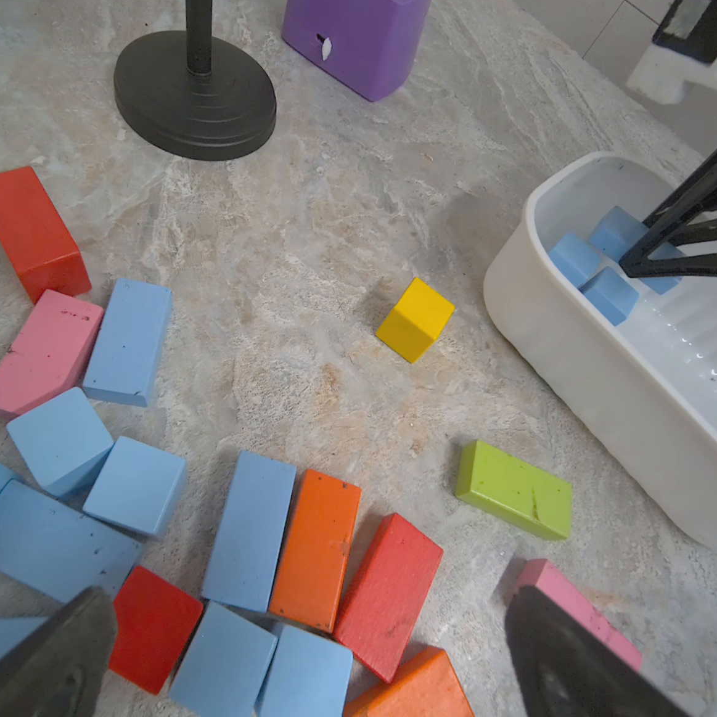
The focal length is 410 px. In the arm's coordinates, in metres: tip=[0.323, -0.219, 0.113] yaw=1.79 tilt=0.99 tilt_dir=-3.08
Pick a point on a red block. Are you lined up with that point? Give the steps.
Red block: pixel (29, 229)
Where the gripper would land, going straight down: (265, 601)
Error right in the image ≈ -0.122 m
Error up in the image ≈ 0.144 m
Image right, in the arm's axes = (cos(yaw), sin(yaw)) = (cos(1.79), sin(1.79)) = (-0.217, 0.976)
Image up, in the arm's axes = (-sin(yaw), cos(yaw)) = (-0.976, -0.217)
Move = error right * image right + error up * image up = -0.122 * (-0.217, 0.976) + 0.144 * (-0.976, -0.217) = (-0.114, -0.150) m
Target = tip + move = (0.323, -0.219) + (-0.114, -0.150) = (0.209, -0.369) m
Distance to move = sqrt((-0.114)^2 + (-0.150)^2) = 0.188 m
Lined up (within 0.02 m)? 0.188 >= 0.02, so no
